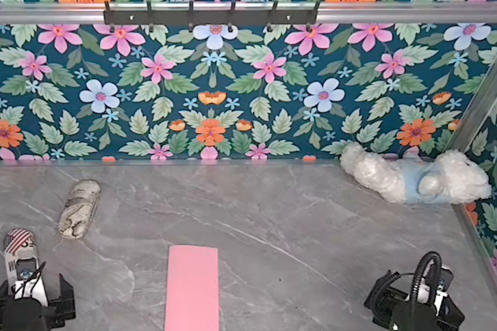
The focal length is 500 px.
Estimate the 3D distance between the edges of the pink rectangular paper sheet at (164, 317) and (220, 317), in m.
0.108
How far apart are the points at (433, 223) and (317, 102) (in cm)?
37.2
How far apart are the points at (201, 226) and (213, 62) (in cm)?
35.2
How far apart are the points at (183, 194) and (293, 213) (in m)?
0.255
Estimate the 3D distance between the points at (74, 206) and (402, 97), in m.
0.768
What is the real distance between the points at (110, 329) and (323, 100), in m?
0.682
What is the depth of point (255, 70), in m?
1.070
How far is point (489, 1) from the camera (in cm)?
94.4
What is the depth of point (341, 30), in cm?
100.0
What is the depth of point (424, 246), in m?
1.085
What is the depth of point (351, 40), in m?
1.013
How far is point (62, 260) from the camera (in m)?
1.053
